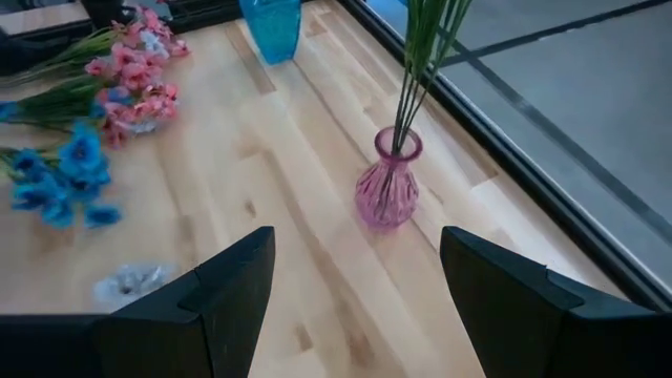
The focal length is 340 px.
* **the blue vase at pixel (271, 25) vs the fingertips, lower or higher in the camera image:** higher
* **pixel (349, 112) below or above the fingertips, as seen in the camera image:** above
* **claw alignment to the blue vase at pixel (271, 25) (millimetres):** left: 94, then up: 95
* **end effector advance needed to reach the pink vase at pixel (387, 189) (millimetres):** 177
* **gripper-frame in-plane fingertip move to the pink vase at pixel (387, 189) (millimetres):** right: 35, then down: 51
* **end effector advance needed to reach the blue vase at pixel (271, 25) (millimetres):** 398
